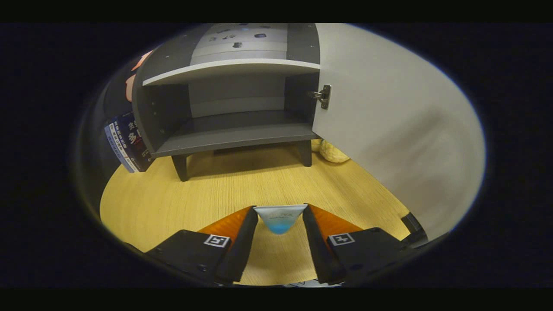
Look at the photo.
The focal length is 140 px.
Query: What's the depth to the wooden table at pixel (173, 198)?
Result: ~232 millimeters
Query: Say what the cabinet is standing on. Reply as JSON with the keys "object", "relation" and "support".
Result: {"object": "cabinet", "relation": "on", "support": "light wooden surface"}
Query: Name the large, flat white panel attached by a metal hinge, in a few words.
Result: an open cabinet door
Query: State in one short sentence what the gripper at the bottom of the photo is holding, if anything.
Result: The gripper doesn't appear to be holding anything.
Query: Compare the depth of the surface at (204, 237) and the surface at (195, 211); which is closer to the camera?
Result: the surface at (204, 237)
